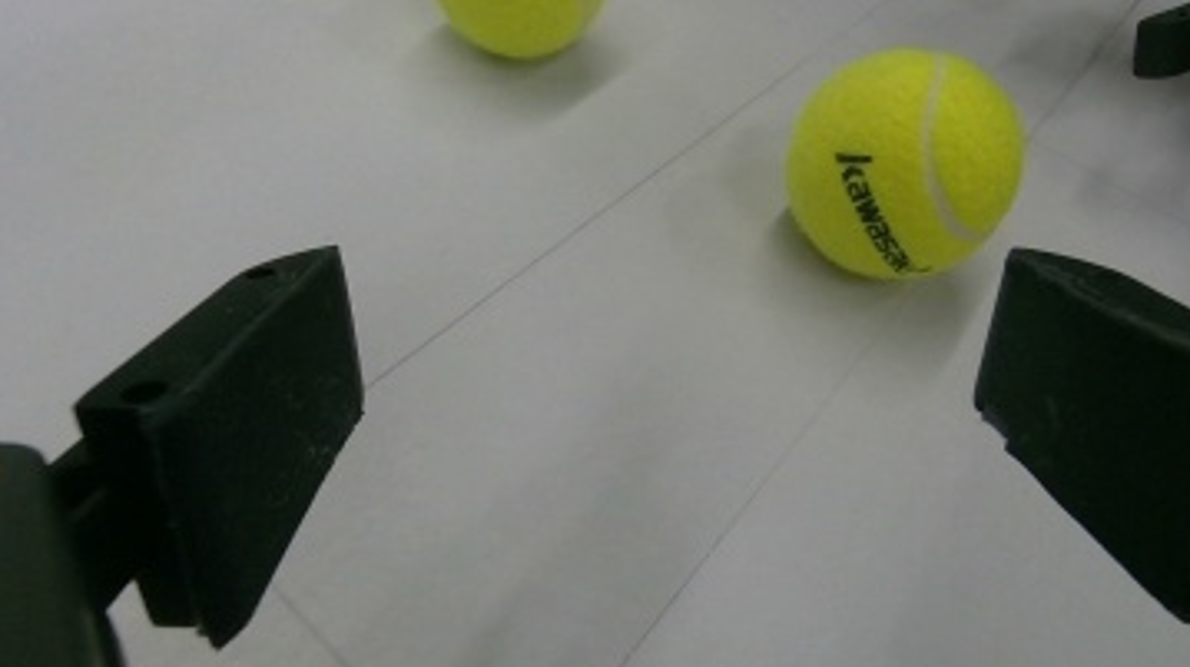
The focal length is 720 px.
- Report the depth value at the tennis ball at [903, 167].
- About 187 mm
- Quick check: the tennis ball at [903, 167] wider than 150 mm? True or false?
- False
